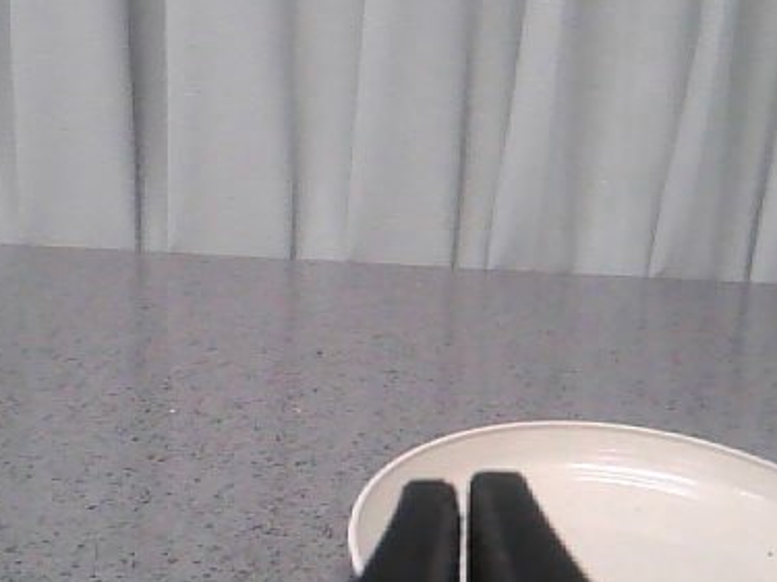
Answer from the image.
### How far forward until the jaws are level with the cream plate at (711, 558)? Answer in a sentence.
Counting only the direction the gripper points, the cream plate at (711, 558) is ahead of the jaw tips by 8.7 in.

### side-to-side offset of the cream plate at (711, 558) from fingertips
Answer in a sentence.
In the left-right direction, the cream plate at (711, 558) is displaced from the claw by 3.8 in to the right.

